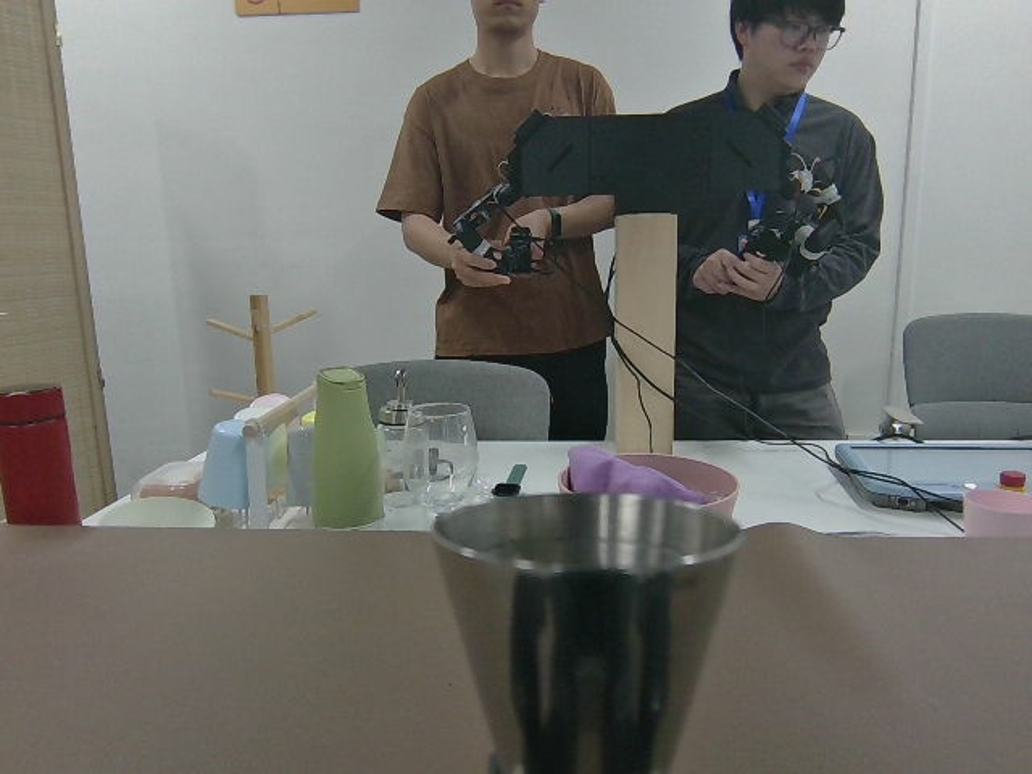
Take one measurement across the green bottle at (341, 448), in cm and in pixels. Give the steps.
Real span ≈ 6.0 cm
Endpoints: (315, 448), (378, 448)
Apparent span = 378 − 315 = 63 px
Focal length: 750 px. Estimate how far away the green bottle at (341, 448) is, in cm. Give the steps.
Depth = focal length × real span ÷ apparent span = 750 × 6.0 ÷ 63 = 71.4 cm
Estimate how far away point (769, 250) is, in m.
1.28
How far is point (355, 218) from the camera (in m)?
2.49
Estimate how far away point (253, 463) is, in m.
0.79
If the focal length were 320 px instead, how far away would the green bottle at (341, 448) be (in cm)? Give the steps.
Depth = focal length × real span ÷ apparent span = 320 × 6.0 ÷ 63 = 30.5 cm
